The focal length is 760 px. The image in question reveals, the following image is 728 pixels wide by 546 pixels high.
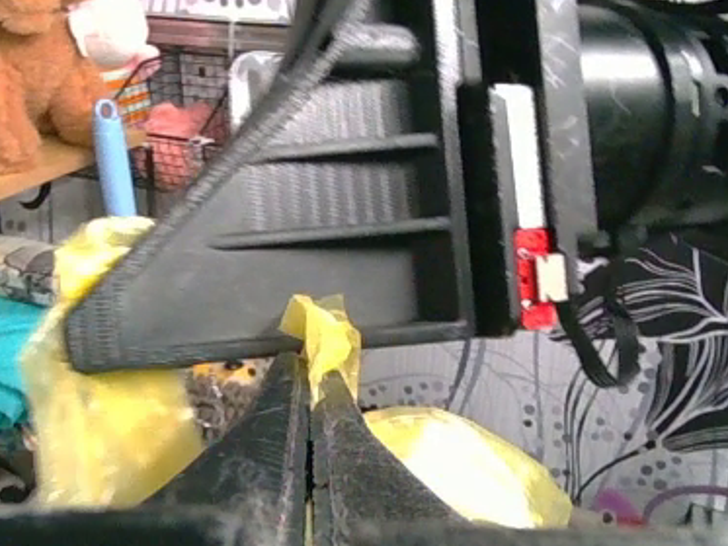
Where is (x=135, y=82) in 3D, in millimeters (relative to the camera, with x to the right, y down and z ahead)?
(-238, -197, 783)

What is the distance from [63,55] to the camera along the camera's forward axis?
1.931 ft

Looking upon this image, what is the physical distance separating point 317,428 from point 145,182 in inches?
26.42

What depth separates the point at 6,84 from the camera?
0.549 metres

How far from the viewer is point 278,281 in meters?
0.153

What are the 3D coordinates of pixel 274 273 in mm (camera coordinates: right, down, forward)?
(-18, 0, 153)

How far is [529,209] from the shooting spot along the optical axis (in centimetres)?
16.3

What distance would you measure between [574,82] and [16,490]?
0.614 meters

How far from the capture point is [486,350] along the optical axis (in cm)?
85.8

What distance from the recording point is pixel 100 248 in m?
0.165

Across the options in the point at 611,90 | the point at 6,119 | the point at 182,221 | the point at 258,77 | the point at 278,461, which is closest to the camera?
the point at 278,461

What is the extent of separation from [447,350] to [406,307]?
72.1 centimetres

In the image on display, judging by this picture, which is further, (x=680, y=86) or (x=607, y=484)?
(x=607, y=484)

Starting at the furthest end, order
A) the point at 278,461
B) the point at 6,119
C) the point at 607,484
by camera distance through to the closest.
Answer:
the point at 607,484 > the point at 6,119 > the point at 278,461

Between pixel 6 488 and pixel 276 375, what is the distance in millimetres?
585

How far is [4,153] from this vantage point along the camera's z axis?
0.541 metres

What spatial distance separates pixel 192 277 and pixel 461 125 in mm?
65

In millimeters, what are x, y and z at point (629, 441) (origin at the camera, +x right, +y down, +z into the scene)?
(284, 182, 827)

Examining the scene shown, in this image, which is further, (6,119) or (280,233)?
(6,119)

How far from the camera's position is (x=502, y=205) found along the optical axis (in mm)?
160

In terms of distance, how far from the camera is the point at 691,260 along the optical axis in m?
0.737

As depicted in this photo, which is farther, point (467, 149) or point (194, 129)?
point (194, 129)
